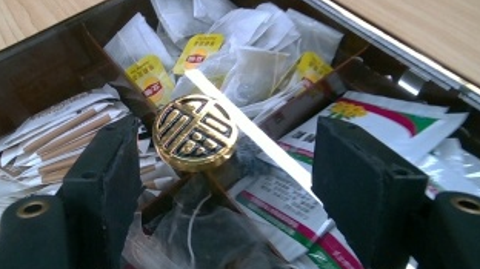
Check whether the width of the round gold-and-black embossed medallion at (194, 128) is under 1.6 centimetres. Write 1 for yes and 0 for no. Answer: 0
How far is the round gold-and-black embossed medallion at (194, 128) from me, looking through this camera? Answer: Its depth is about 0.128 metres.
